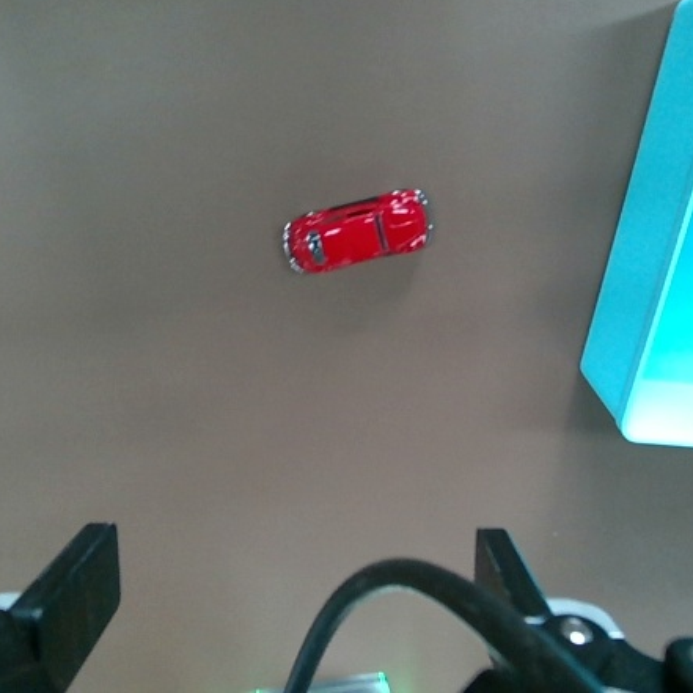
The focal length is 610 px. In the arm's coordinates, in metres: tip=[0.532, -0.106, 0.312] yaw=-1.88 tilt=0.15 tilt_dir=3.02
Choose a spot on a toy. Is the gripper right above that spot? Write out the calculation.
Toy: pixel (357, 231)
Where the gripper would land: (311, 295)
Error right in the image ≈ 0.030 m
Error up in the image ≈ 0.053 m
Image right, in the arm's axes = (cos(yaw), sin(yaw)) = (cos(-1.88), sin(-1.88)) = (-0.304, -0.953)
Image up, in the arm's axes = (-sin(yaw), cos(yaw)) = (0.953, -0.304)
Move = error right · image right + error up · image up = 0.030 · (-0.304, -0.953) + 0.053 · (0.953, -0.304) = (0.041, -0.045) m
Goal = tip + move = (0.532, -0.106) + (0.041, -0.045) = (0.573, -0.151) m
Distance to move = √(0.041² + (-0.045)²) = 0.061 m
Lined up (within 0.02 m)? 0.061 ≥ 0.02, so no
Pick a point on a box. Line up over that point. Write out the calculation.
Box: pixel (652, 239)
Where the gripper would land: (311, 295)
Error right in the image ≈ 0.214 m
Error up in the image ≈ 0.046 m
Image right, in the arm's axes = (cos(yaw), sin(yaw)) = (cos(-1.88), sin(-1.88)) = (-0.304, -0.953)
Image up, in the arm's axes = (-sin(yaw), cos(yaw)) = (0.953, -0.304)
Move = error right · image right + error up · image up = 0.214 · (-0.304, -0.953) + 0.046 · (0.953, -0.304) = (-0.021, -0.218) m
Goal = tip + move = (0.532, -0.106) + (-0.021, -0.218) = (0.511, -0.324) m
Distance to move = √((-0.021)² + (-0.218)²) = 0.219 m
Lined up to begin with (within 0.02 m)? 0.219 ≥ 0.02, so no
